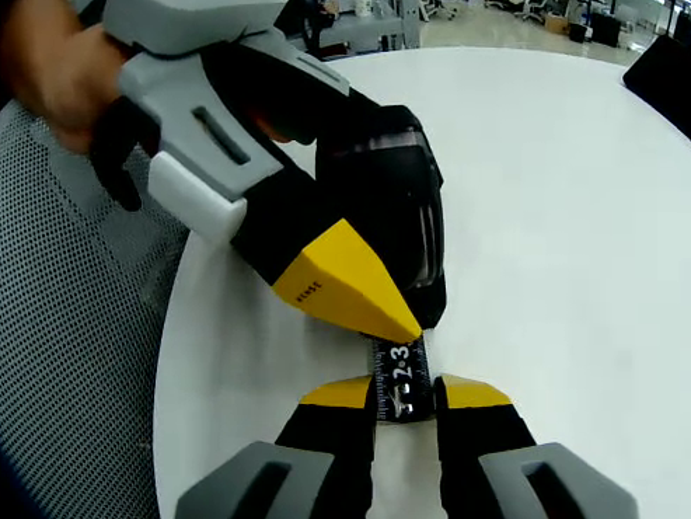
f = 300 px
Which one is closer up, the spot at pixel 557,227 or the spot at pixel 634,355?
Answer:
the spot at pixel 634,355
Pick the farther one: the spot at pixel 445,41 or the blade at 400,369.
Answer:
the spot at pixel 445,41
From where the camera sits, does the spot at pixel 366,32 lie nearer than the spot at pixel 254,410?
Answer:
no
From where the camera is, is the spot at pixel 580,32 the more distant one compared to the spot at pixel 325,86?
Answer:
yes
Calculate the distance from the spot at pixel 634,355 to the blade at 400,369.
Answer:
approx. 0.131 meters
What's the straight distance from the spot at pixel 254,410 over to the spot at pixel 445,41?
Answer:
approx. 3.159 meters
